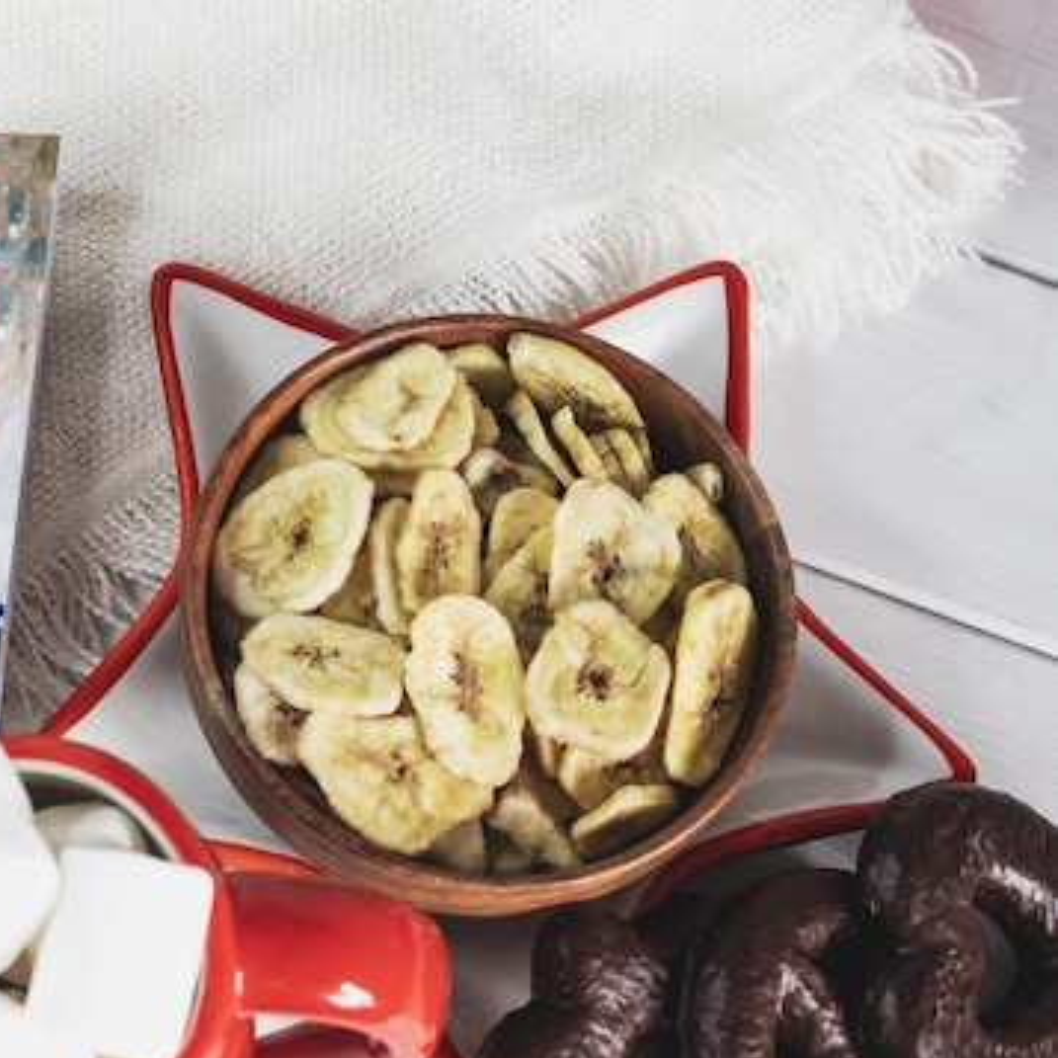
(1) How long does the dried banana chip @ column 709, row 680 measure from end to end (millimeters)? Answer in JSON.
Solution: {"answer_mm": 42}
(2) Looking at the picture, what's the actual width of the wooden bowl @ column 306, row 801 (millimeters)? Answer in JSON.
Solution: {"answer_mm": 123}
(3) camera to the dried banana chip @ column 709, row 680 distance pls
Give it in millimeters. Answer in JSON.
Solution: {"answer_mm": 609}
